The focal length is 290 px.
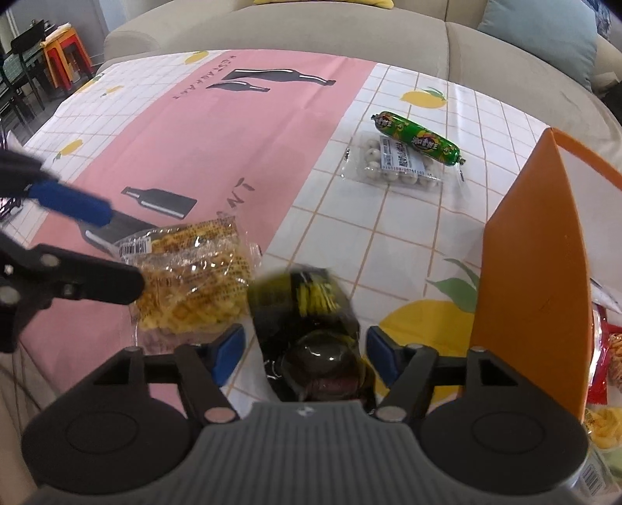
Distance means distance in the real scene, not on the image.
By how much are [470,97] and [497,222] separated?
0.957 ft

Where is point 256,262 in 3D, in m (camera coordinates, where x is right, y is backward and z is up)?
(-0.038, -0.214, 0.000)

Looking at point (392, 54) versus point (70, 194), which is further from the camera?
point (392, 54)

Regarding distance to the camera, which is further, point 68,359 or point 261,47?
point 261,47

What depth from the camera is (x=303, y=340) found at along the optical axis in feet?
0.41

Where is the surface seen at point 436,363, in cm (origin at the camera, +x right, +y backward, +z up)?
(4.1, -8.1, -3.2)

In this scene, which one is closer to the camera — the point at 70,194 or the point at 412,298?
the point at 70,194

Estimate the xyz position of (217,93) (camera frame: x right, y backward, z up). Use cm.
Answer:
(-12.8, -34.9, 23.9)

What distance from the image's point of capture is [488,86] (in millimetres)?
384

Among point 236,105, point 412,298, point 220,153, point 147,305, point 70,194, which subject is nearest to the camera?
point 70,194

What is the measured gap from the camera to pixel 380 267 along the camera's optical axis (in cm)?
20.9

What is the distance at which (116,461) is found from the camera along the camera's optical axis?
3.6 cm

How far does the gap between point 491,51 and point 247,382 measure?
2.750ft

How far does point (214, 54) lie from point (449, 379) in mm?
617

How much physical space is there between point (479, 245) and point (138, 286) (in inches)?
9.60

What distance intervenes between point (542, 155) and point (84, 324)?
363 millimetres

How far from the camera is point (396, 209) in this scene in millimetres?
235

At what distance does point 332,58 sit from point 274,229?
14.42 inches

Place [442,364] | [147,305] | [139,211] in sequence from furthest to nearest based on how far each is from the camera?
[139,211], [147,305], [442,364]

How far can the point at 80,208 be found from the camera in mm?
130

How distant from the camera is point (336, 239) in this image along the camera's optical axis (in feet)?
0.73

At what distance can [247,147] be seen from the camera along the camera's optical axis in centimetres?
28.0

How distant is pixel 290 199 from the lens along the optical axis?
9.58 inches
